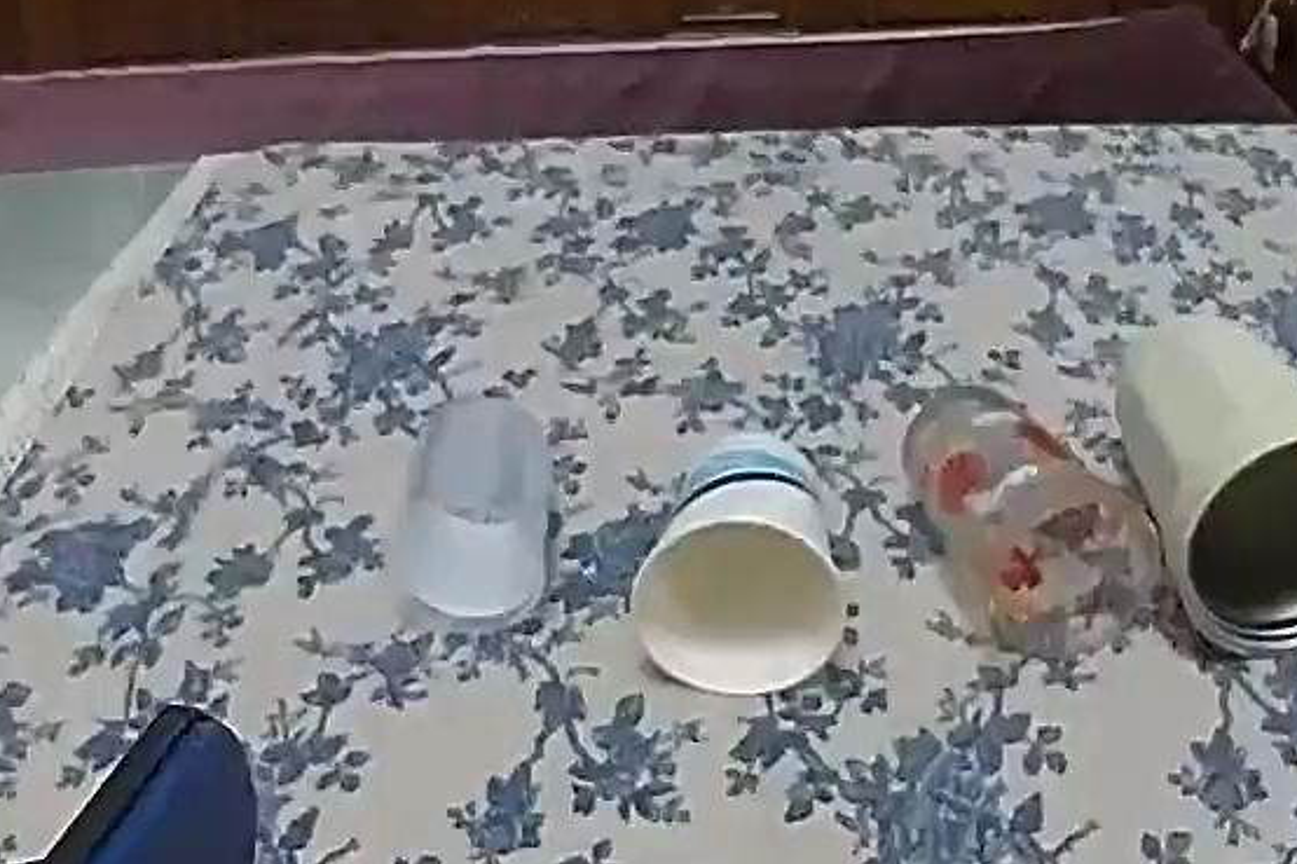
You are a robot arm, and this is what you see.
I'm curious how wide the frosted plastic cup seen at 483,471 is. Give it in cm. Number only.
5.3
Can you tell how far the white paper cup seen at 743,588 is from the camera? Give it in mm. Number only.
475
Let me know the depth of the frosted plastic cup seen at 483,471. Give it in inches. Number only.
20.4
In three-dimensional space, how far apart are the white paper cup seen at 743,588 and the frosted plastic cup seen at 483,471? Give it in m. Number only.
0.113
